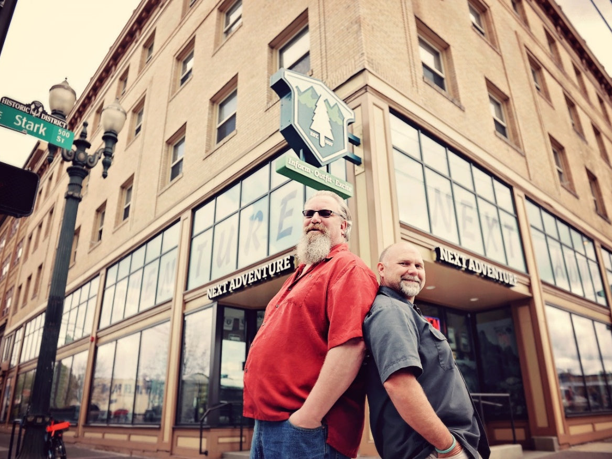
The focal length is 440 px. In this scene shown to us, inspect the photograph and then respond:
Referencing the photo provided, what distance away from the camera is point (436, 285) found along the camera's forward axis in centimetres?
991

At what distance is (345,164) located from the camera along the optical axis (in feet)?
28.2

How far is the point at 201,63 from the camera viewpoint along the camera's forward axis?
1502 cm

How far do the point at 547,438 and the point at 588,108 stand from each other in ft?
55.7

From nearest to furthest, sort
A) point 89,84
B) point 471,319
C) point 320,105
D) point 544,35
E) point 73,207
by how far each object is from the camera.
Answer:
point 73,207
point 320,105
point 471,319
point 544,35
point 89,84

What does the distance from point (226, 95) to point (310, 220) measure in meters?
12.0

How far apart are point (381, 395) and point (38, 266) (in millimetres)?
29255

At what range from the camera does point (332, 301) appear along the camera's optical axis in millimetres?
1872

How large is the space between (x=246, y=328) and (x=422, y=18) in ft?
29.6

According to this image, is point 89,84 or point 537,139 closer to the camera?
point 537,139

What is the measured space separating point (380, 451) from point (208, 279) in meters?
9.84

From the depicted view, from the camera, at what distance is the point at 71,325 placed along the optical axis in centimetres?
1954

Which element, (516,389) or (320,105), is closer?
(320,105)

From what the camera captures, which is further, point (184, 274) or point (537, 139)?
point (537, 139)

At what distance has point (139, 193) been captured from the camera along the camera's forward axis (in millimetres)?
16202

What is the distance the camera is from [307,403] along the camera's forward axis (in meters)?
1.71

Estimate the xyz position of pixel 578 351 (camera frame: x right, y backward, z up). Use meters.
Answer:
(7.20, -11.65, -3.22)

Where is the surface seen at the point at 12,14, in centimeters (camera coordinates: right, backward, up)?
(-242, -364, 177)

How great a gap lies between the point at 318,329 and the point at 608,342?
15030 mm

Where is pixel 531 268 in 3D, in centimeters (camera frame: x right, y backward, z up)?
(570, -1113, -98)

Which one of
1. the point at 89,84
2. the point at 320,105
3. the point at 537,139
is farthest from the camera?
the point at 89,84

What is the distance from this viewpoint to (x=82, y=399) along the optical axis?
15816 mm

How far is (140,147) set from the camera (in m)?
17.3
